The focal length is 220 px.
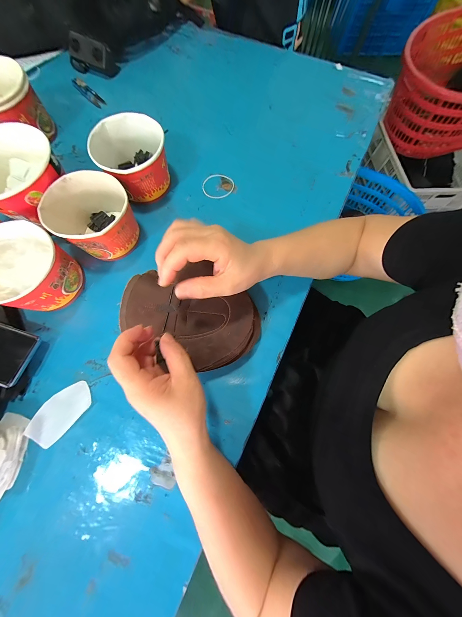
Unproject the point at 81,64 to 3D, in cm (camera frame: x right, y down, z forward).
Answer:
(-34.2, -55.8, 49.2)

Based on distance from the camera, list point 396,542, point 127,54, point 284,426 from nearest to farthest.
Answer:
point 396,542 → point 284,426 → point 127,54

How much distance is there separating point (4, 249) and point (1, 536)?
1.230 ft

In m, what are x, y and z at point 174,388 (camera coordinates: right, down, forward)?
(-0.053, 0.076, 0.204)

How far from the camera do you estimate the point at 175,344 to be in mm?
229

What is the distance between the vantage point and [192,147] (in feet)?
1.46

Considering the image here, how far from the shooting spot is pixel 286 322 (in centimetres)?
34.5

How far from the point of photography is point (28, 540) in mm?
268

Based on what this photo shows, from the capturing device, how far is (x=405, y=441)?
0.18m

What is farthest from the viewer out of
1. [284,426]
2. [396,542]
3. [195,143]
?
[195,143]

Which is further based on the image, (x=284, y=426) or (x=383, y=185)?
(x=383, y=185)

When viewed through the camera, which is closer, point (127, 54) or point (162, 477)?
point (162, 477)

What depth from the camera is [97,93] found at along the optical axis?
1.595 ft

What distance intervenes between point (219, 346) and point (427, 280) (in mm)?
240

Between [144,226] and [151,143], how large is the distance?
0.484 ft

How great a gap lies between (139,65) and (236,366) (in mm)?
717

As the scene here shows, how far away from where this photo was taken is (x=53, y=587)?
10.08 inches

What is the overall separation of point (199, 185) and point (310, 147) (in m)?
0.25

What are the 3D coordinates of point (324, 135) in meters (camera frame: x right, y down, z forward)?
(0.195, -0.361, 0.450)

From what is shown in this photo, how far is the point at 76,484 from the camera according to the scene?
0.933 ft

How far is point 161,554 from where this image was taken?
26.7 cm
